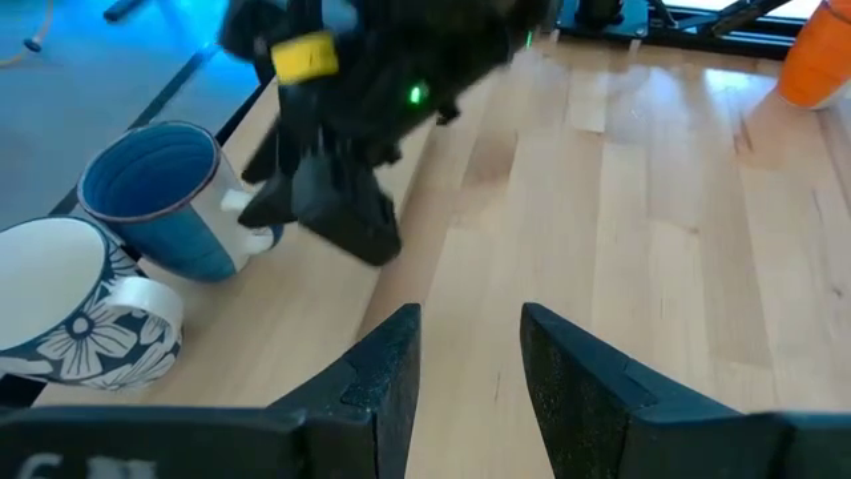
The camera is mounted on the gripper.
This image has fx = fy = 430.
[request] If this photo were rotated 180 degrees, which would then sit nearer the bottom edge, the blue mug at (161, 190) or the white flowered mug at (89, 317)?
[reply] the blue mug
[request] Using the usual image convention with the origin at the top-left corner, which has a greater row index: the blue mug at (161, 190) or the white flowered mug at (89, 317)?
[reply] the white flowered mug
